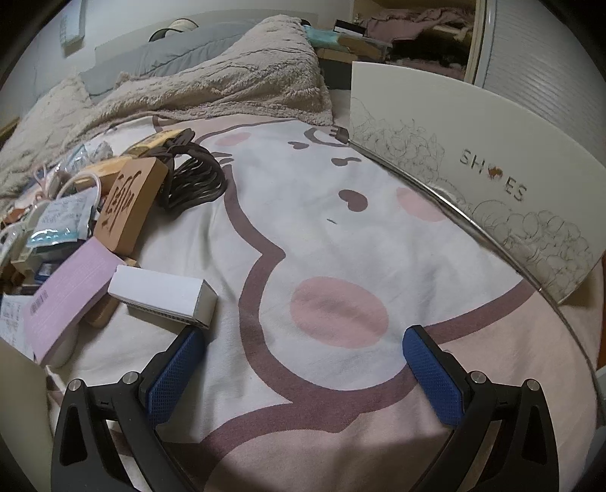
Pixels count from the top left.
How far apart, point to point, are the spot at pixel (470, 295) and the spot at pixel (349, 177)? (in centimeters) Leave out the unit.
13.2
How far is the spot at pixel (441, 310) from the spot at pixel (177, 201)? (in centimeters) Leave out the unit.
19.6
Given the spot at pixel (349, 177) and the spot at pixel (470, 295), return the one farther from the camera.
spot at pixel (349, 177)
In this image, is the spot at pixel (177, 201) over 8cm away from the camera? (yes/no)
yes
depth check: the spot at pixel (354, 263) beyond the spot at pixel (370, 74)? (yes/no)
no
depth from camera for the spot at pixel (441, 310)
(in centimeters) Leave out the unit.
10.1
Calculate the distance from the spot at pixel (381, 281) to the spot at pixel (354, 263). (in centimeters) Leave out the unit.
1.8
